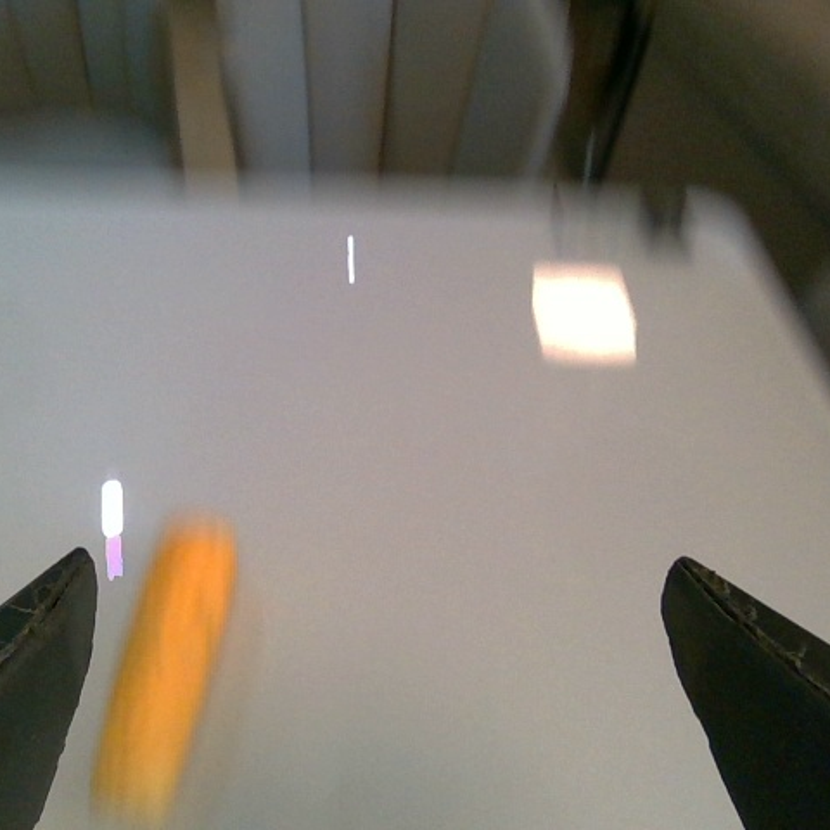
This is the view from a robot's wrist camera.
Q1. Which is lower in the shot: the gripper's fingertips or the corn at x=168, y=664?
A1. The corn at x=168, y=664

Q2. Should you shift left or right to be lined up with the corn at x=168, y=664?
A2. Left

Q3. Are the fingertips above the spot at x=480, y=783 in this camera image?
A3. Yes

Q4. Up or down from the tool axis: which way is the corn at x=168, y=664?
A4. Down

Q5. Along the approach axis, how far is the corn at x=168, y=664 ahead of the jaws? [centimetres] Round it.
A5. 16 cm

